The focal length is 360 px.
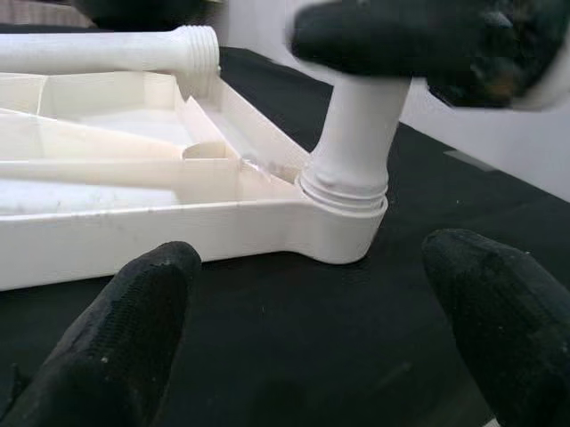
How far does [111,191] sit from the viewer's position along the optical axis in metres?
0.20

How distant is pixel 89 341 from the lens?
0.06 metres

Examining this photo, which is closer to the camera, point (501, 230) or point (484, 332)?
point (484, 332)

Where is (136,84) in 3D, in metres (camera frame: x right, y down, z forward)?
(-0.164, -0.138, 0.391)

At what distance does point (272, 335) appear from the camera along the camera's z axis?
0.18 metres

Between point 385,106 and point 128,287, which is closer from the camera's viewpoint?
point 128,287

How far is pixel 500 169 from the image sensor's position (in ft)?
1.50

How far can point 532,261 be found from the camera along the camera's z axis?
0.236 ft

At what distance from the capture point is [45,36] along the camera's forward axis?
36.4 centimetres

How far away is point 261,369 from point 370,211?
10.3 centimetres

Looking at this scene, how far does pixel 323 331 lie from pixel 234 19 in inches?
35.06

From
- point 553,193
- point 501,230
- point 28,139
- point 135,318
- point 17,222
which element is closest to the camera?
point 135,318

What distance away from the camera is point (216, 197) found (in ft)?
0.74

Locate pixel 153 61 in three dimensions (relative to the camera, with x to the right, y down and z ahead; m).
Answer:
(-0.153, -0.171, 0.410)

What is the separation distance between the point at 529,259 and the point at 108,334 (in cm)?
8.0

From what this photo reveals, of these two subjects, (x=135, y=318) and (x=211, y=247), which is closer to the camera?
(x=135, y=318)

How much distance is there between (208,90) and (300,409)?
1.297 ft

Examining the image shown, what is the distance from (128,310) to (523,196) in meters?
0.44

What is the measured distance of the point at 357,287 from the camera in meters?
0.22

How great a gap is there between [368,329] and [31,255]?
165 mm

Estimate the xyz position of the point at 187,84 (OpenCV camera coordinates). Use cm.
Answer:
(-12.2, -15.4, 43.6)

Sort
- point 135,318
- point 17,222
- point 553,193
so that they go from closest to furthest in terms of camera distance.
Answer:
point 135,318 < point 17,222 < point 553,193

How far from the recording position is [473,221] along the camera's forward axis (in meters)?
0.32
